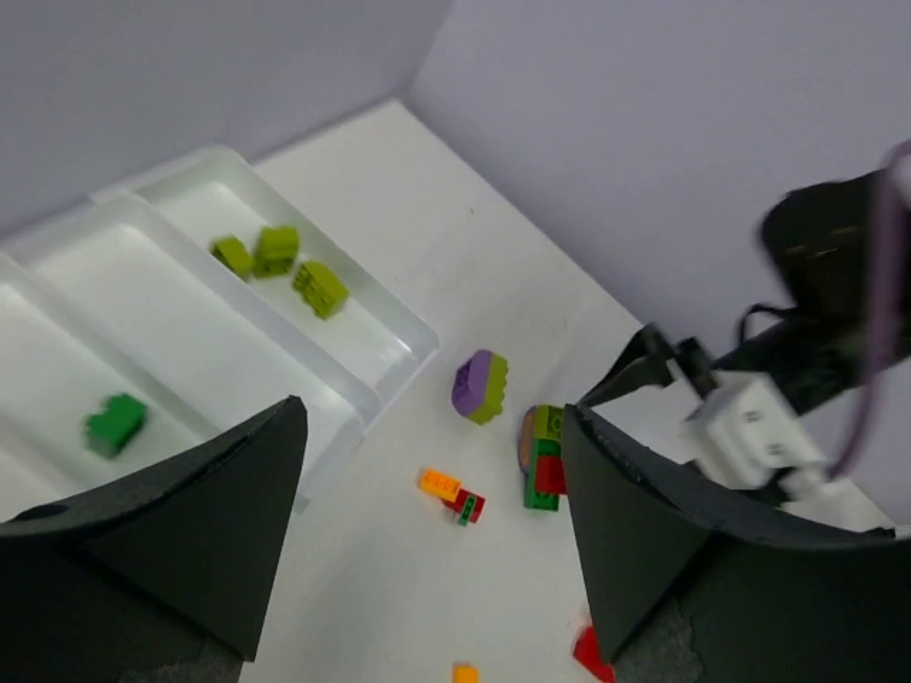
Query: Relative to my gripper, is the green cube at <318, 285> on the left or the right?
Result: left
Query: How far ahead of your fingertips is the green cube at <318, 285>, counting only the way the gripper faces? Measure in centimeters.
Result: 26.7 cm
